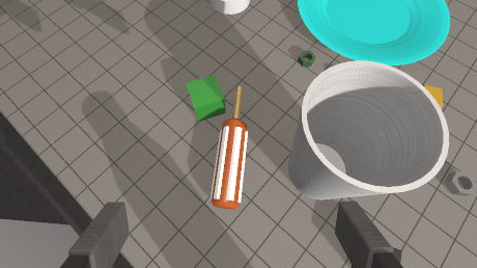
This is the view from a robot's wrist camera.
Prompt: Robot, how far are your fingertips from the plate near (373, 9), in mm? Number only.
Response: 331

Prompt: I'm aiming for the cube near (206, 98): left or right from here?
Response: left

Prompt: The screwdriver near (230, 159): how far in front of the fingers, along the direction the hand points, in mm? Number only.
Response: 120

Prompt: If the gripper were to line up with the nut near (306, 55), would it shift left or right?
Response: right

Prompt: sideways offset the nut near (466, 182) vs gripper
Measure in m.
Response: right: 0.212

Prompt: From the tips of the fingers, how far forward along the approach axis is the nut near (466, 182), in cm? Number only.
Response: 12.0

